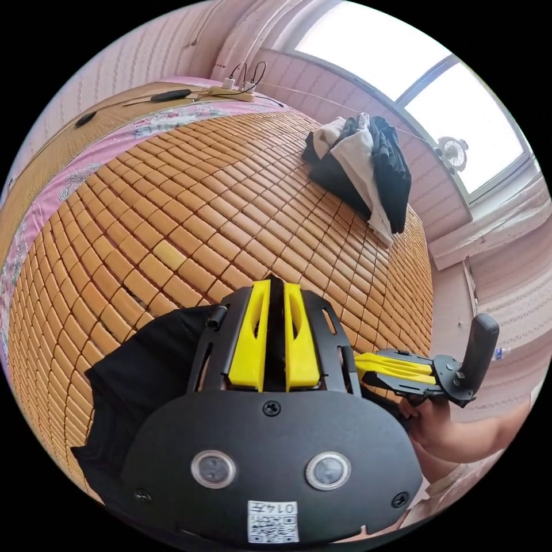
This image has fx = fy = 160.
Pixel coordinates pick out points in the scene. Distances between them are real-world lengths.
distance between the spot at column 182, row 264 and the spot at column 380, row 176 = 0.396 m.
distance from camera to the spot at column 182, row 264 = 0.162 m.
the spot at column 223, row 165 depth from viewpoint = 0.241 m.
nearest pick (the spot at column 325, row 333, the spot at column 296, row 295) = The spot at column 325, row 333.
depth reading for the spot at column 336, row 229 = 0.297 m.
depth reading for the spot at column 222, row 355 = 0.067 m.
